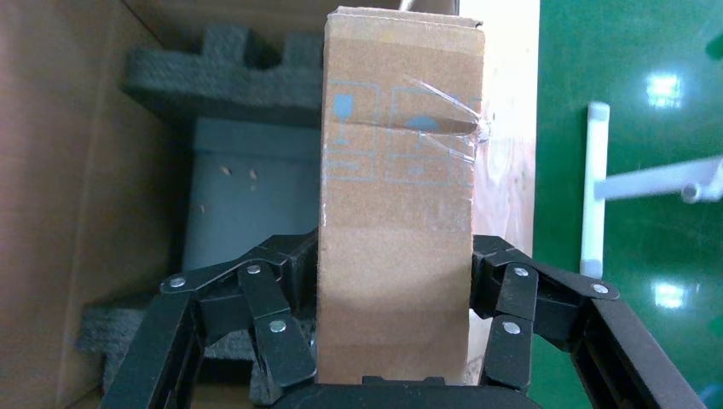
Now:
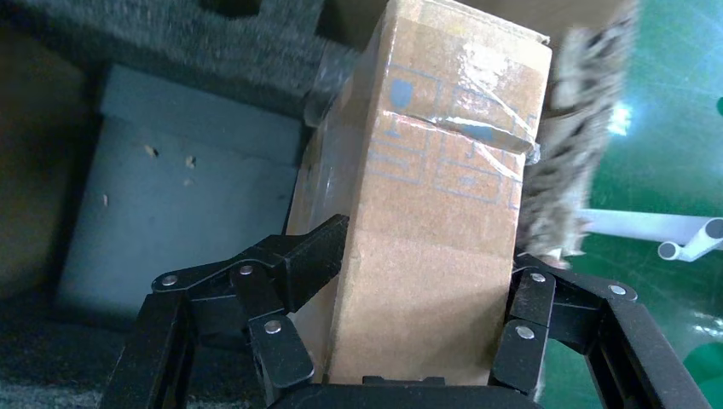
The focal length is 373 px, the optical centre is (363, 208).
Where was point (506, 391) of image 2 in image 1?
on the gripper
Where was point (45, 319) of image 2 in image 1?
hidden
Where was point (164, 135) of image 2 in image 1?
[235, 159]
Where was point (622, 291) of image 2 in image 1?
on the gripper
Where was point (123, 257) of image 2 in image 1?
[218, 246]
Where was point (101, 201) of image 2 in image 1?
[200, 210]
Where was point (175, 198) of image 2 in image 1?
[246, 200]
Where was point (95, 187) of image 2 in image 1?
[196, 200]
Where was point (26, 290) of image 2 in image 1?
[162, 275]
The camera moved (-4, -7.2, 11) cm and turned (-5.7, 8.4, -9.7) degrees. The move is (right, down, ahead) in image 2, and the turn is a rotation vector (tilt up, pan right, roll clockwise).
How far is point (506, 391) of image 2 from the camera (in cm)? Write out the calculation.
In image 1: it moves with the camera, so can't triangulate
Depth by eye ≈ 6.9 cm
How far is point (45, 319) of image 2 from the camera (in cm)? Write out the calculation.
In image 1: hidden, so can't triangulate
Depth by eye ≈ 28.6 cm
